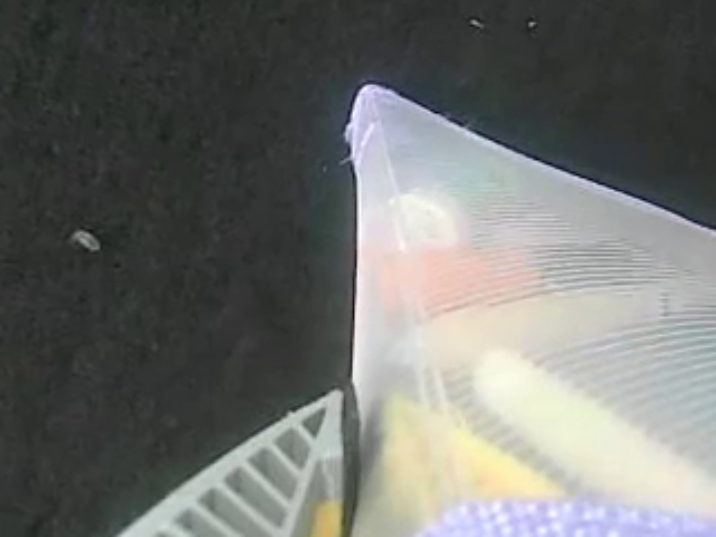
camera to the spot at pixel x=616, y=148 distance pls Approx. 286 mm
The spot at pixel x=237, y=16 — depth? Approx. 283 mm
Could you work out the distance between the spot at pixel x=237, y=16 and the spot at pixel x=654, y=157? Approx. 124 mm
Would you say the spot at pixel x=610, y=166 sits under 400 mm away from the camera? Yes
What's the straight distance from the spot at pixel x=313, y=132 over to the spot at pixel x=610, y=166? Approx. 85 mm
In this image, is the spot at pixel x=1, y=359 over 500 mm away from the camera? No
